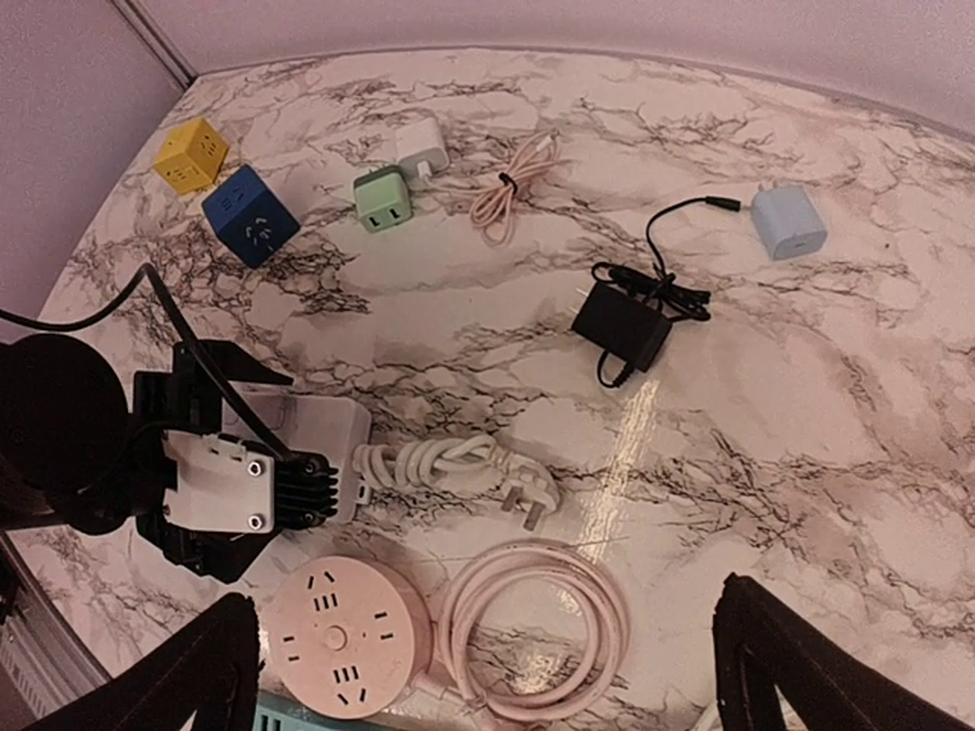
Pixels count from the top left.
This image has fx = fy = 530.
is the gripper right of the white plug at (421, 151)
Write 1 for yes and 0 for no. 1
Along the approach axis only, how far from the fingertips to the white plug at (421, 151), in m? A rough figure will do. About 0.38 metres along the axis.
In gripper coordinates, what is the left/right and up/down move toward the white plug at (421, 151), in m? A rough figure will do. Move the gripper 0.04 metres left and 0.06 metres up.
